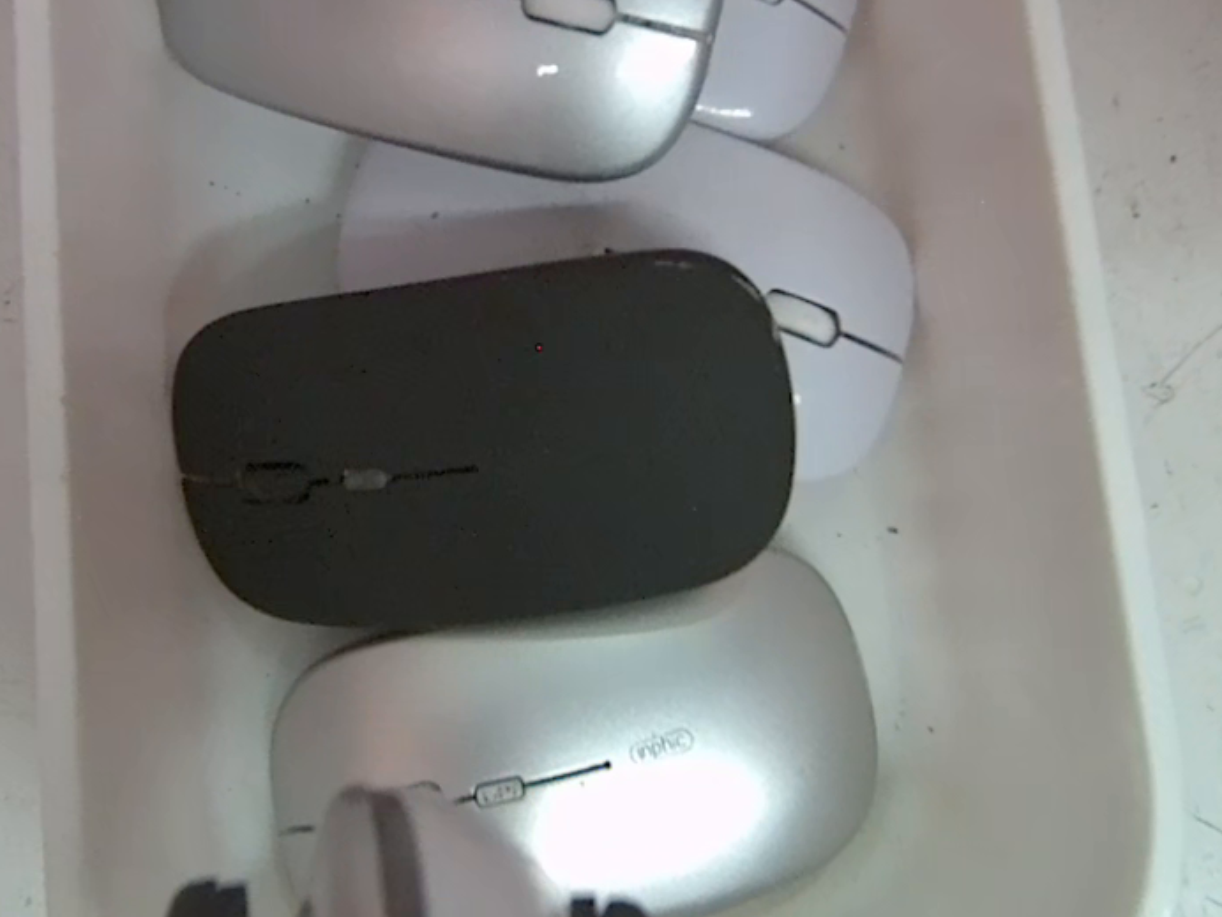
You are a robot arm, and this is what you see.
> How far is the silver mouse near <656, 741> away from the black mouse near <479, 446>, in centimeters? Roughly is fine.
6 centimeters
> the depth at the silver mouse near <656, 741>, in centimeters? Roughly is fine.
21 centimeters
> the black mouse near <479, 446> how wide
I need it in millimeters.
56 millimeters
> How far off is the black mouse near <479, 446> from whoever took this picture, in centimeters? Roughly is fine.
20 centimeters
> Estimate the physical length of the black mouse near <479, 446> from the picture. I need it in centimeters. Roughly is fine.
11 centimeters
